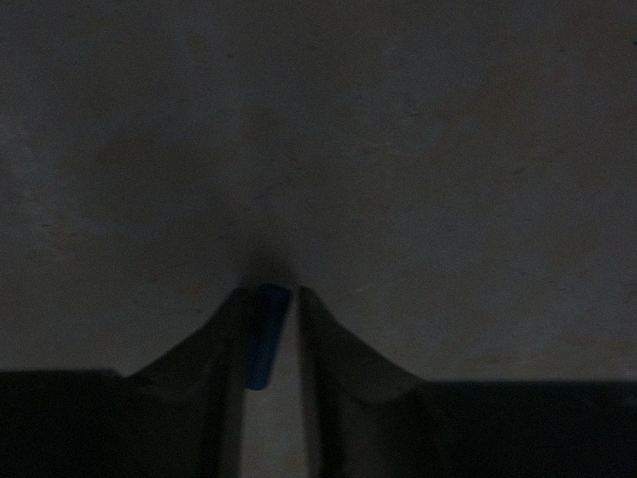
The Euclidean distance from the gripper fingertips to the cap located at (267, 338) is 16 millimeters.
